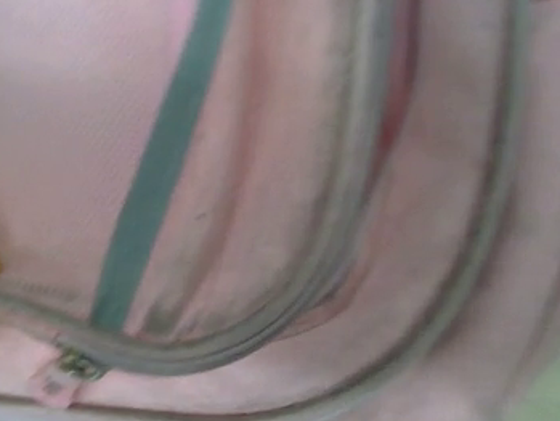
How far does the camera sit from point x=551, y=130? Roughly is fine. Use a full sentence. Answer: From the viewpoint of this photo, point x=551, y=130 is 17 cm away.
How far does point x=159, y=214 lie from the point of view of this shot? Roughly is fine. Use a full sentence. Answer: From the lens, point x=159, y=214 is about 16 cm away.
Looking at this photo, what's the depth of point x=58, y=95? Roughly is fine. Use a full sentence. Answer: Relative to the camera, point x=58, y=95 sits at a depth of 17 cm.
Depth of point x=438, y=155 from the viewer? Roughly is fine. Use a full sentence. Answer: The z-distance from the camera to point x=438, y=155 is 18 cm.
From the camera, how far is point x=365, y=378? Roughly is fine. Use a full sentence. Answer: Point x=365, y=378 lies at roughly 17 cm from the camera.
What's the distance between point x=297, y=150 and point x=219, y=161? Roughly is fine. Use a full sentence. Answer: The vector from point x=297, y=150 to point x=219, y=161 has a length of 2 cm.
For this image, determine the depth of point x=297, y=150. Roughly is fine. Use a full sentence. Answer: The z-distance from the camera to point x=297, y=150 is 16 cm.
